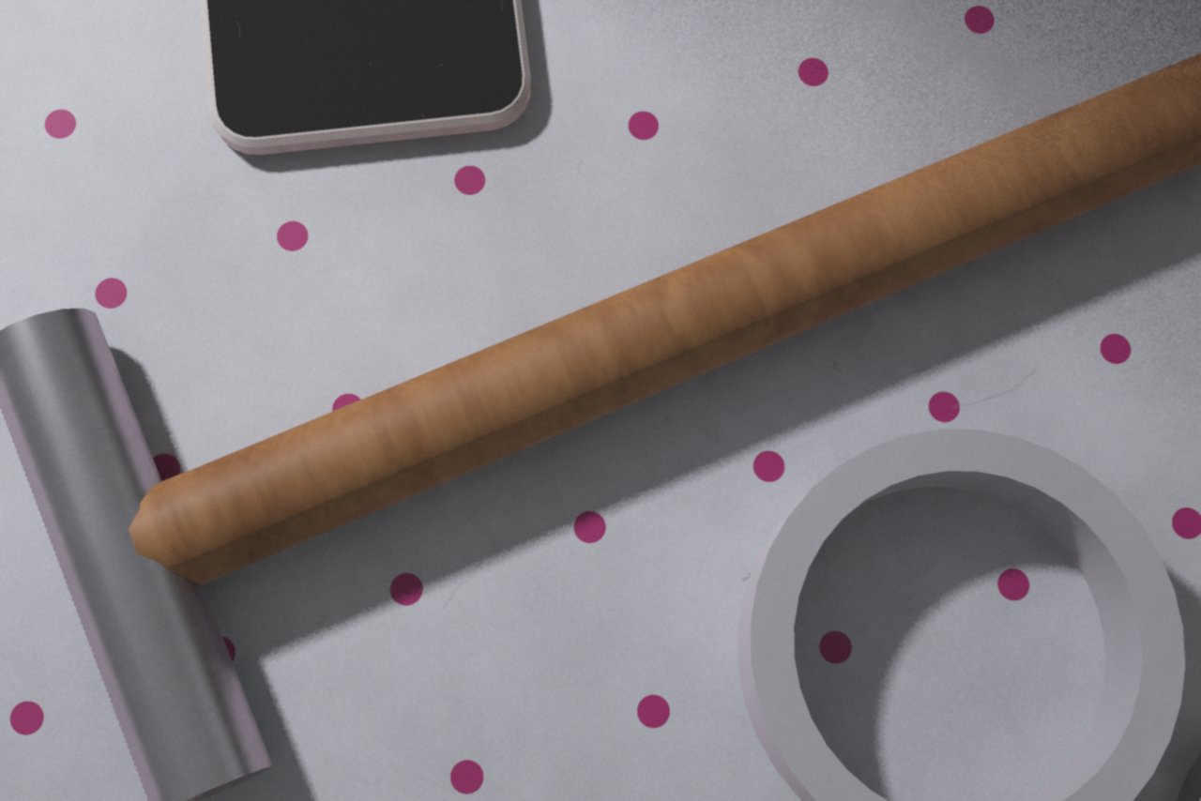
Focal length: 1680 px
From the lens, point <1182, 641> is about 364 millimetres away.
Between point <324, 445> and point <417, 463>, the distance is 20 millimetres.
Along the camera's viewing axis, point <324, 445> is 365 millimetres out.
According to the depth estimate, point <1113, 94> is 393 millimetres from the camera.
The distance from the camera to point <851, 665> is 385 millimetres.
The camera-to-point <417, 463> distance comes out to 367 millimetres.
